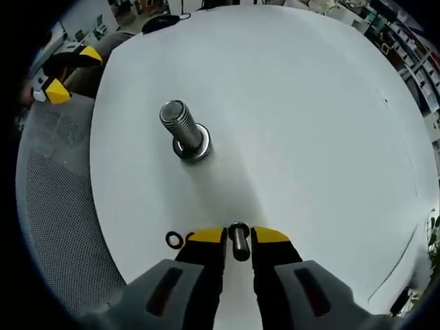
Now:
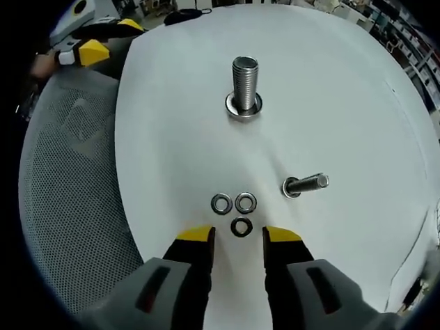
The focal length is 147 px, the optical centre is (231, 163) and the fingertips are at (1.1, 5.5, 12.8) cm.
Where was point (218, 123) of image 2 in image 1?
[173, 164]
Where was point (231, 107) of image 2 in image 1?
[180, 149]
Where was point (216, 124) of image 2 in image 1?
[172, 164]
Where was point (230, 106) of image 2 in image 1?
[177, 150]
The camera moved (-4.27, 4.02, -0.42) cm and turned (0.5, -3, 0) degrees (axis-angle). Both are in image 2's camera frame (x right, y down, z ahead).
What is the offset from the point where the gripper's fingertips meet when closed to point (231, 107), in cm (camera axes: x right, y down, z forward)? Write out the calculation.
Match in image 1: (180, 149)
Lens distortion: small
With the camera's turn undone = (180, 149) rotated by (-0.5, 3, 0) degrees = (189, 151)
Parallax in y = 151 - 107 = 44 px
Pixels from centre = 151 - 163 = -12 px
Depth = (focal length * move down - pixels from centre * move ahead) / parallax = (147 * 4.02 - (-12) * (-0.42)) / 44 = (590.94 - 5.04) / 44 = 585.9 / 44 = 13.3 cm
Right of the camera ≈ 0.0 cm
Down from the camera ≈ -5.3 cm
Offset = (right, down, depth) - fingertips = (0.0, -5.3, 13.3) - (1.1, 5.5, 12.8) = (-1.1, -10.8, 0.5) cm
Would the fingertips close on that exact spot? no
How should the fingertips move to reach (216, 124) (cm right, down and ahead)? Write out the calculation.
Match in image 1: (172, 164)
Lens distortion: too large to triangulate
Depth ≈ 15.1 cm
Right of the camera = (x - centre x) * depth / focal length = (216 - 231) * 15.1 / 147 = -1.5 cm
Down from the camera = (y - centre y) * depth / focal length = (124 - 163) * 15.1 / 147 = -4.0 cm
Offset = (right, down, depth) - fingertips = (-1.5, -4.0, 15.1) - (1.1, 5.5, 12.8) = (-2.6, -9.5, 2.3) cm
Would the fingertips close on that exact spot? no
